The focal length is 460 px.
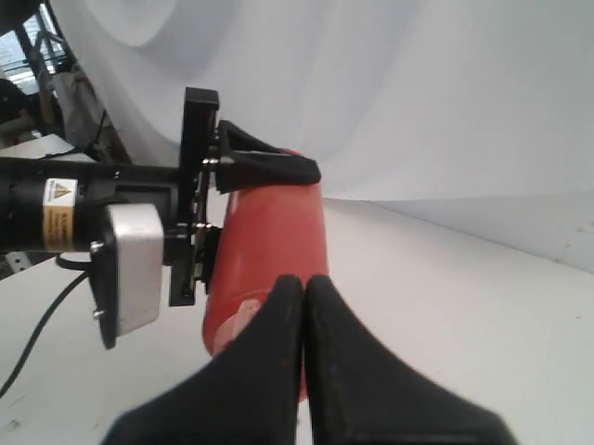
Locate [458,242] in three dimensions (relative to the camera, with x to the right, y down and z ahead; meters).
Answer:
(0.266, 0.063, 0.751)

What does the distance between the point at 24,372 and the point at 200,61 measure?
2.007 ft

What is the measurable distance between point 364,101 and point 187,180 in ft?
1.382

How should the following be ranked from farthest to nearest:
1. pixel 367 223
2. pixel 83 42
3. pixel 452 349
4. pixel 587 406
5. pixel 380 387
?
1. pixel 83 42
2. pixel 367 223
3. pixel 452 349
4. pixel 587 406
5. pixel 380 387

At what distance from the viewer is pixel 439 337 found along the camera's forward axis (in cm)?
56.8

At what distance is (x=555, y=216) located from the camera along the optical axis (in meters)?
0.599

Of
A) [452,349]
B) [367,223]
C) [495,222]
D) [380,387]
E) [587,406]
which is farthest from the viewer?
[367,223]

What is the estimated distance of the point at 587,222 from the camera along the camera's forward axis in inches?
22.44

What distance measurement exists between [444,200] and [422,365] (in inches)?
11.63

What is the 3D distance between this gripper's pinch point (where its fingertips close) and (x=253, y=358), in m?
0.046

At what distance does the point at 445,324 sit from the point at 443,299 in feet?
0.169

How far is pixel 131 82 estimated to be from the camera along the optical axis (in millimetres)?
1176

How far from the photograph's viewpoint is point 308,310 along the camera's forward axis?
0.326ft

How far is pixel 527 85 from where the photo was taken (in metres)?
0.487

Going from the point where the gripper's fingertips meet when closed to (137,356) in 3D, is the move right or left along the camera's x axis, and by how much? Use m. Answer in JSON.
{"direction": "left", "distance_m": 0.212}

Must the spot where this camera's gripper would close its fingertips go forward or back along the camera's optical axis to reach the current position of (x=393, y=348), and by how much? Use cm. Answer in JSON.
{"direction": "forward", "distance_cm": 44.6}

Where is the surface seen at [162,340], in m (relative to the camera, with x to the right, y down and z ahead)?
(-0.183, 0.188, 0.633)

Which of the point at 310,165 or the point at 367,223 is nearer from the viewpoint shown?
the point at 310,165

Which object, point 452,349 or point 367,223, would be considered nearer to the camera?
point 452,349

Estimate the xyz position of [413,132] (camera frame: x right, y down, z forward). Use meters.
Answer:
(0.159, -0.098, 0.624)

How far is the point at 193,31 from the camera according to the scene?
2.882 ft

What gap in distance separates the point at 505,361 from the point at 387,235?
0.326 m

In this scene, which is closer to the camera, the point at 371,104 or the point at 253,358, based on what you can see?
the point at 253,358

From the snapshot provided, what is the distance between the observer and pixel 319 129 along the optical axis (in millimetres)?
755

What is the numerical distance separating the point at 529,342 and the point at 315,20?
499 mm

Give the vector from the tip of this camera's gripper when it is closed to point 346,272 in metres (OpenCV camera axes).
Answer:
(0.079, 0.076, 0.613)

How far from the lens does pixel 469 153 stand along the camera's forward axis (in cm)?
58.2
